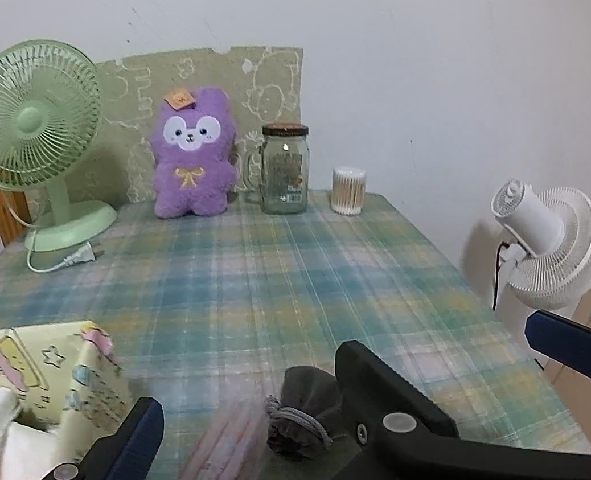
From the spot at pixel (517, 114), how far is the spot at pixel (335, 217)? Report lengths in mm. About 554 mm apart.
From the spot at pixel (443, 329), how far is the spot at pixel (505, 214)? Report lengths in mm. About 408 mm apart.
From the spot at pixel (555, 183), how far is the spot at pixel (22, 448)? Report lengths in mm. About 1132 mm apart.
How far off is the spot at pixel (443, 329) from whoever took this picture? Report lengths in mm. Roughly 323 mm from the viewpoint.
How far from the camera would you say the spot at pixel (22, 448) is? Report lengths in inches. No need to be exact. I'd say 5 in.
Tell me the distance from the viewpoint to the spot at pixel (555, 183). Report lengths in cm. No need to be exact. That's 78 cm.
